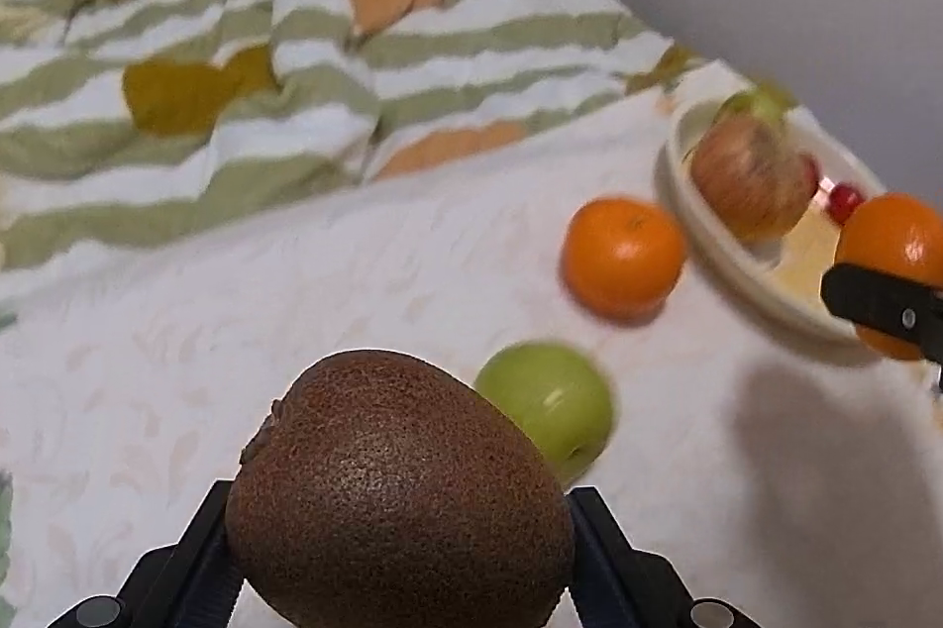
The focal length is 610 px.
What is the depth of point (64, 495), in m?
0.207
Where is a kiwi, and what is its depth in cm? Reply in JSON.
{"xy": [398, 521], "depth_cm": 8.6}
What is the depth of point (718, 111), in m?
0.346
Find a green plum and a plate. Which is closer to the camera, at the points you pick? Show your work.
Green plum: at (547, 387), depth ≈ 20.1 cm
Plate: at (784, 298), depth ≈ 25.8 cm
Depths: 20.1 < 25.8
Closer to the camera: green plum
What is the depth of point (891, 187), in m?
0.677
